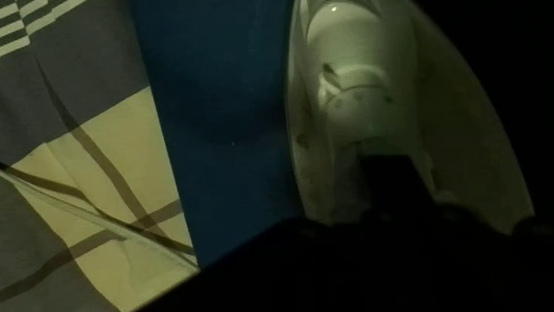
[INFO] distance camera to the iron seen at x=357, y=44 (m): 0.21
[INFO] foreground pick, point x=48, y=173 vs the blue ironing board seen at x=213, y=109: blue ironing board seen at x=213, y=109
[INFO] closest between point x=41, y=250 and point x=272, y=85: point x=272, y=85
